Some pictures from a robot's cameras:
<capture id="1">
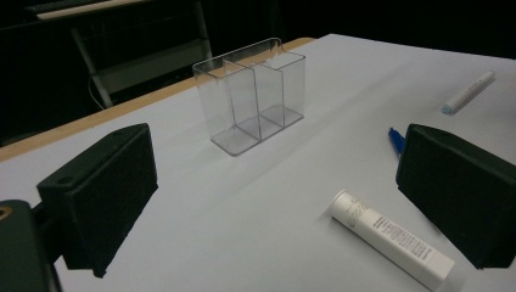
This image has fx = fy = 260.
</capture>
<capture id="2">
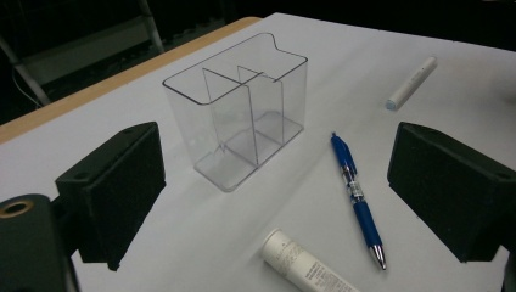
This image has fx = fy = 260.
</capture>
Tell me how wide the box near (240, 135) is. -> Approximately 13.3 cm
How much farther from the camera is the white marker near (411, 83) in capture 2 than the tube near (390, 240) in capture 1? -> 15.6 cm
